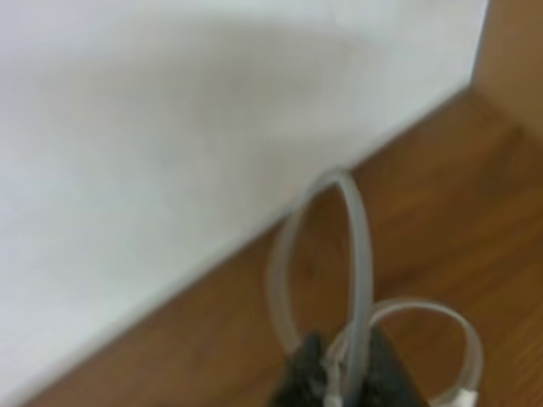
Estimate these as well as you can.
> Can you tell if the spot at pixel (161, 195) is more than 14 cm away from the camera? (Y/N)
Y
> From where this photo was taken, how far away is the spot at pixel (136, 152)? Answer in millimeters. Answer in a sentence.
In camera coordinates, the spot at pixel (136, 152) has a depth of 261 mm.
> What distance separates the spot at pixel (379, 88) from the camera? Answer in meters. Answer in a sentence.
Seen from the camera, the spot at pixel (379, 88) lies at a depth of 0.348 m.
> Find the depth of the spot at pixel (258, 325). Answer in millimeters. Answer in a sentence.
The camera is separated from the spot at pixel (258, 325) by 352 mm.
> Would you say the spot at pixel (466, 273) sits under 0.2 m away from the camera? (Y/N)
N
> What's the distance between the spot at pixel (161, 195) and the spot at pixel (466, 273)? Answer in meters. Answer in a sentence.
The segment joining the spot at pixel (161, 195) and the spot at pixel (466, 273) has a length of 0.236 m.
